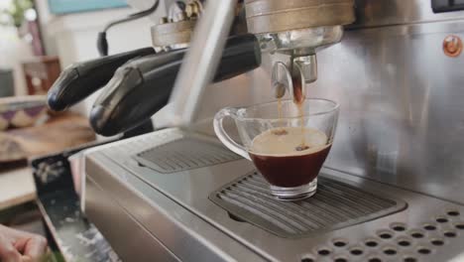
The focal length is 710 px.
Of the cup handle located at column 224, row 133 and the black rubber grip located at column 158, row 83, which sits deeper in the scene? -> cup handle
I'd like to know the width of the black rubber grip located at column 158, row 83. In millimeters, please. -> 31
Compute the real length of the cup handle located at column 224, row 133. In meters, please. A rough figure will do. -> 0.04
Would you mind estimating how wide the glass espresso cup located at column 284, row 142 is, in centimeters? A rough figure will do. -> 6
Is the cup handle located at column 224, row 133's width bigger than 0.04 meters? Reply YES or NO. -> NO
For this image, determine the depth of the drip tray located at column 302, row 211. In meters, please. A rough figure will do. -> 0.48
